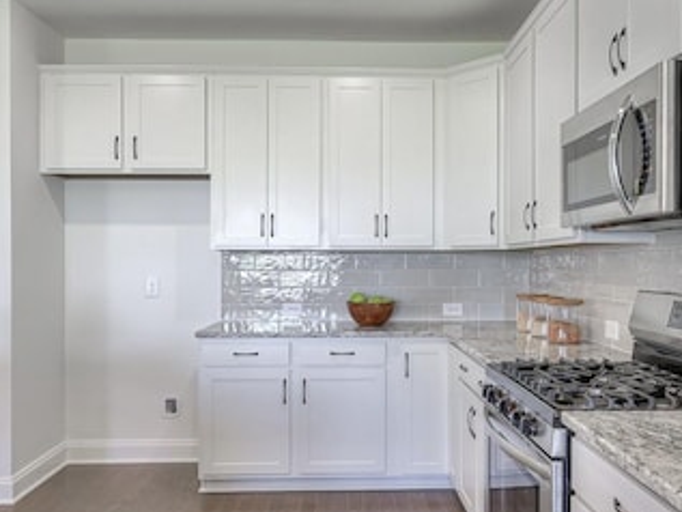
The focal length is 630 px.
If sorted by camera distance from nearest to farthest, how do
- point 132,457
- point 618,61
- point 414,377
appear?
point 618,61, point 414,377, point 132,457

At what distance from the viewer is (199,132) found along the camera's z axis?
12.4ft

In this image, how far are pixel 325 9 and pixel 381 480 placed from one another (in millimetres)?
2664

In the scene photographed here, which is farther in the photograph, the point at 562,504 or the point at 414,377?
the point at 414,377

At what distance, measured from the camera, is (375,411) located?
3428 mm

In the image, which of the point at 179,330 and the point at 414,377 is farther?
the point at 179,330

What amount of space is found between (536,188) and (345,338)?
1287 mm

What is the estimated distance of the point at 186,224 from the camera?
4.13m

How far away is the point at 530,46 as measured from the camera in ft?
9.84

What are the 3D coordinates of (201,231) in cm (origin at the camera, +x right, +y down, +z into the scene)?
(-90, -15, 414)

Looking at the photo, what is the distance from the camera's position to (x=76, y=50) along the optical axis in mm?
4153

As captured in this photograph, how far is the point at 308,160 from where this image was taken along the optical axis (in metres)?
3.76

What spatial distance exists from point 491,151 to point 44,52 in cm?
271

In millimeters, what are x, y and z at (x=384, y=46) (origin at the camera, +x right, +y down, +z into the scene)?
(287, -1352, 4108)

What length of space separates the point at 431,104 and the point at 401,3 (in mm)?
590

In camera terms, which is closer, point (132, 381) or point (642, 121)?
point (642, 121)

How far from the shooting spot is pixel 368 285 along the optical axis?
13.1ft

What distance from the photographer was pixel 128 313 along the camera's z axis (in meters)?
4.12

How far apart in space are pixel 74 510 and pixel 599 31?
130 inches

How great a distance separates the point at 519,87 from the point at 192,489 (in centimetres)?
283

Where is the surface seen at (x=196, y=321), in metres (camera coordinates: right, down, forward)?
(-0.93, 0.43, 4.12)

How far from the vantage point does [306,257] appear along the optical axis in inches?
158

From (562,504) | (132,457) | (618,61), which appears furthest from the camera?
(132,457)
